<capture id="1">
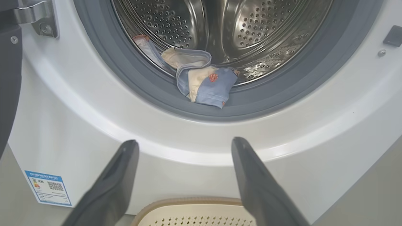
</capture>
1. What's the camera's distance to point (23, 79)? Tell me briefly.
Roughly 27.1 cm from the viewpoint.
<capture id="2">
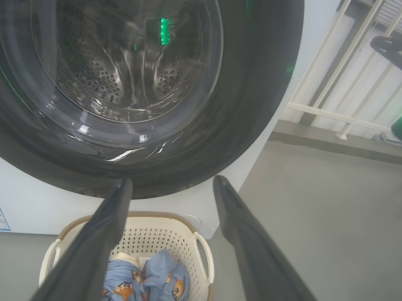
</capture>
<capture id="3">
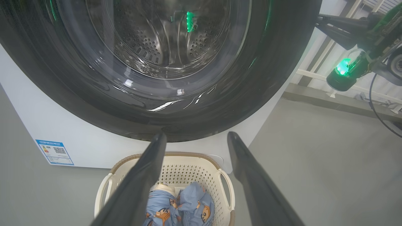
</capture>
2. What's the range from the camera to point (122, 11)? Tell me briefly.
The depth is 26.9 cm.
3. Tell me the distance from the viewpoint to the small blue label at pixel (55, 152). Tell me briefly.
Close to 39.5 cm.
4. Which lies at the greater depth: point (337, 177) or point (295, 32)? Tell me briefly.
I think point (337, 177).
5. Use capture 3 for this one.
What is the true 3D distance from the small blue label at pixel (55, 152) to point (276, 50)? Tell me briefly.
~57.1 cm
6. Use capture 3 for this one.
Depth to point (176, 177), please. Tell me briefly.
Looks like 47.7 cm.
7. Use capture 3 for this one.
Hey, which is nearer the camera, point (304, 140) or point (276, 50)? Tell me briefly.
Point (276, 50) is closer to the camera.
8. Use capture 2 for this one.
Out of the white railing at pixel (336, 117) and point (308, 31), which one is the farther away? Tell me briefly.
I'd go with the white railing at pixel (336, 117).
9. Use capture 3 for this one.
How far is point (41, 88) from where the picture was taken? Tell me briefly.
The depth is 25.6 cm.
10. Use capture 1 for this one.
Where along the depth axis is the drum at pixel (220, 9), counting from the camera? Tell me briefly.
It's about 53.1 cm away.
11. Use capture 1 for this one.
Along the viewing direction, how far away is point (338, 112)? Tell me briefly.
That's 32.6 cm.
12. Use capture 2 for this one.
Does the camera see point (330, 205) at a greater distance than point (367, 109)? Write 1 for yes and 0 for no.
0
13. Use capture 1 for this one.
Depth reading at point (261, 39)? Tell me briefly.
It's 57.5 cm away.
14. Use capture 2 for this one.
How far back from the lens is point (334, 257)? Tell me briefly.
Its depth is about 70.3 cm.
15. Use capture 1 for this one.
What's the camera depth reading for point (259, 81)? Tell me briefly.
About 34.7 cm.
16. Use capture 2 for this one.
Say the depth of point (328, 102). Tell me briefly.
Looks like 132.2 cm.
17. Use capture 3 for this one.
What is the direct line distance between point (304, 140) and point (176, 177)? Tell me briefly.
Looks like 76.1 cm.
